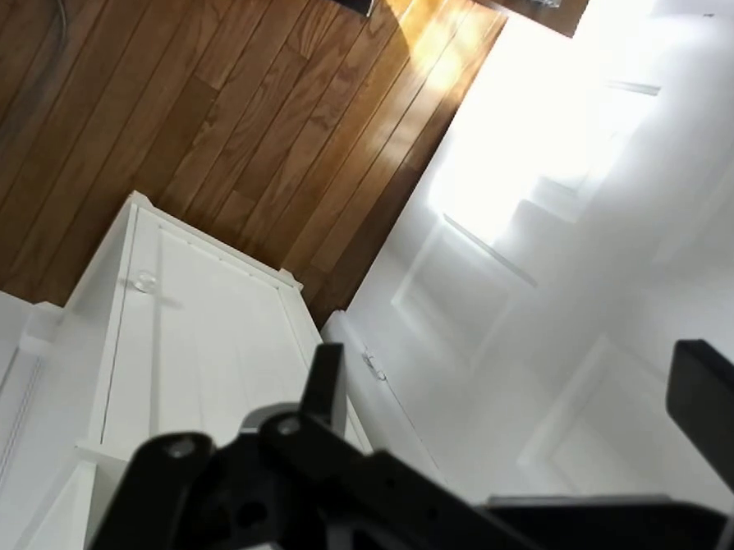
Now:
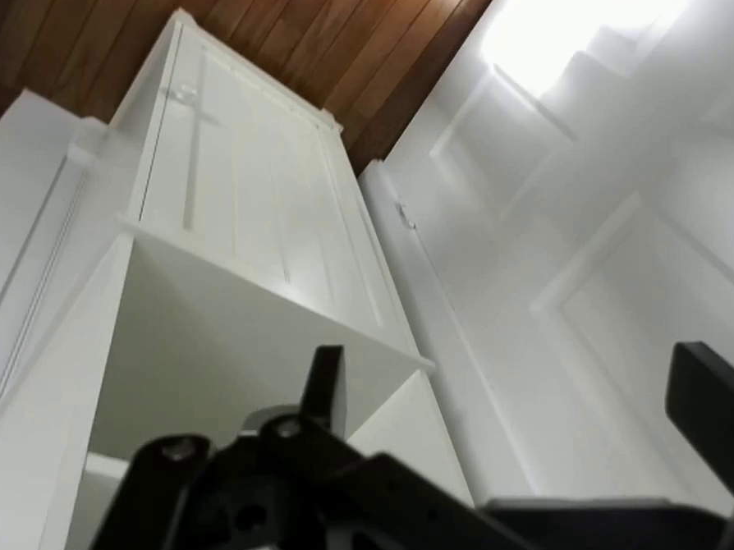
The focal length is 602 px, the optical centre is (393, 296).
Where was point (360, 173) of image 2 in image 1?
[322, 326]
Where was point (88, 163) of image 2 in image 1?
[42, 352]
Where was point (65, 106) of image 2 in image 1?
[16, 294]
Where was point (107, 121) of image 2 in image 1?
[61, 304]
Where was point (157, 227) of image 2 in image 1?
[120, 448]
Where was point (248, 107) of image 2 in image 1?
[208, 281]
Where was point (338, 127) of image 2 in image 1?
[298, 285]
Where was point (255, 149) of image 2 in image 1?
[218, 326]
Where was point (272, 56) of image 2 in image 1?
[228, 224]
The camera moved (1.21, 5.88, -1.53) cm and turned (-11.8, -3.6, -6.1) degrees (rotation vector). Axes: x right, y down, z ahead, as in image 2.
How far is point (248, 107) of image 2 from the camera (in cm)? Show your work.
In image 1: (208, 281)
Lens distortion: small
With the camera's turn undone = (208, 281) rotated by (11.8, 3.6, 6.1) degrees = (253, 138)
Shift in y = 138 - 107 = 31 px
Pixels from centre = 138 - 296 = -158 px
Depth = (focal length × move down - pixels from centre × move ahead) / shift = (602 × 5.88 - (-158) × (-1.53)) / 31 = (3539.76 - 241.74) / 31 = 3298.02 / 31 = 106.4 cm
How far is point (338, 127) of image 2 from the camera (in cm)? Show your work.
In image 1: (298, 285)
Lens distortion: small
With the camera's turn undone = (298, 285) rotated by (11.8, 3.6, 6.1) degrees = (343, 151)
Shift in y = 151 - 127 = 24 px
Pixels from centre = 151 - 296 = -145 px
Depth = (focal length × move down - pixels from centre × move ahead) / shift = (602 × 5.88 - (-145) × (-1.53)) / 24 = (3539.76 - 221.85) / 24 = 3317.91 / 24 = 138.2 cm
